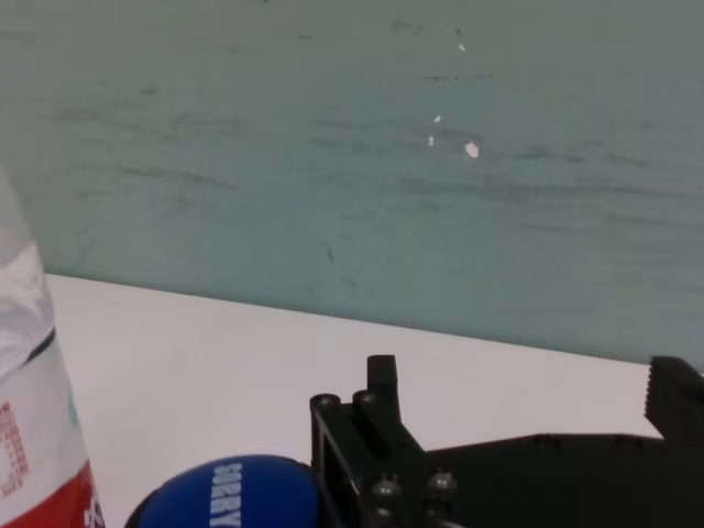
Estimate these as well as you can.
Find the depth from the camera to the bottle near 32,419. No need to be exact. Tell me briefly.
The depth is 16 cm.
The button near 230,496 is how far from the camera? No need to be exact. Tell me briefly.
The button near 230,496 sits about 24 cm away.
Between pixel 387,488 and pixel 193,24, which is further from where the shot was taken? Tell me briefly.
Looks like pixel 193,24.
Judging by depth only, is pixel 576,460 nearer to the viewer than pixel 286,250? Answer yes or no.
Yes
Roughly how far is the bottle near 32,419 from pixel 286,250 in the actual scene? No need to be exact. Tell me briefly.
About 34 cm, straight-line.
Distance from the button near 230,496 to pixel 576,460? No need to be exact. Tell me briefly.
About 16 cm.
